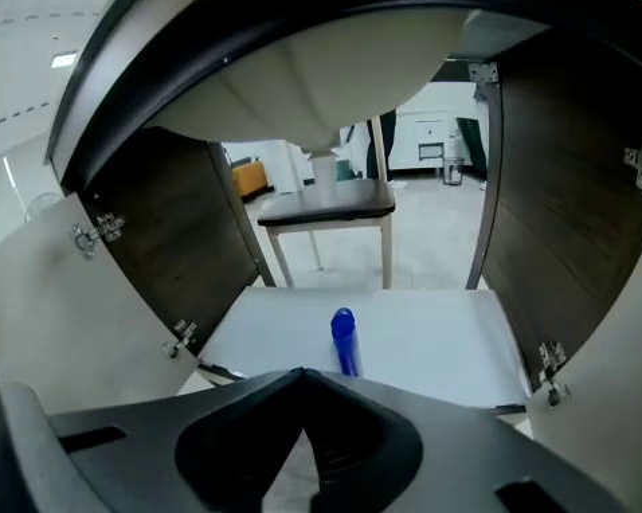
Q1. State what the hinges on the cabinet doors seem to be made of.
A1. Shiny metal

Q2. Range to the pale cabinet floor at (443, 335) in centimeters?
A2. 35.6 centimeters

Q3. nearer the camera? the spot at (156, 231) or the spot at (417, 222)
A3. The spot at (156, 231)

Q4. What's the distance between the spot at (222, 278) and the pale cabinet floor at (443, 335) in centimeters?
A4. 56.1 centimeters

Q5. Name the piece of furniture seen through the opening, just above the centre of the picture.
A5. It is a chair with a dark seat and pale legs.

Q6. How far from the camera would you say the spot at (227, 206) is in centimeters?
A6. 56.1 centimeters

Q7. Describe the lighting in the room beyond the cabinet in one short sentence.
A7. The room beyond is brightly lit and looks mostly white.

